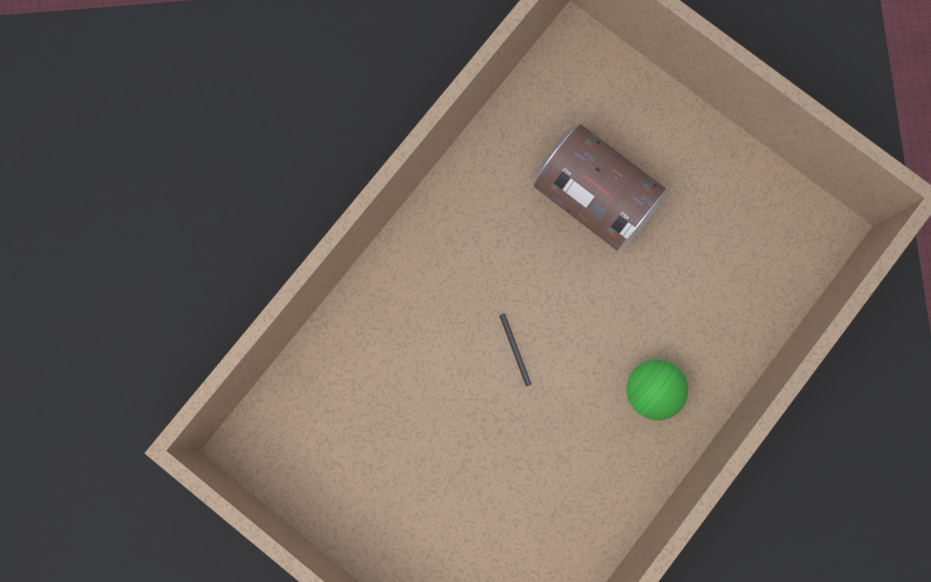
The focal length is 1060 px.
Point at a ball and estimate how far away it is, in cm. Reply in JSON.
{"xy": [657, 389], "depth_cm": 95.8}
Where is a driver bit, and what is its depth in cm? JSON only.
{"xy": [515, 350], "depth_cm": 101.3}
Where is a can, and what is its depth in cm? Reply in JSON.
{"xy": [598, 187], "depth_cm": 96.8}
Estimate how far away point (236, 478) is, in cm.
99.9
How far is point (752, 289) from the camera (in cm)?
102.8
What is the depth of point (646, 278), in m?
1.03
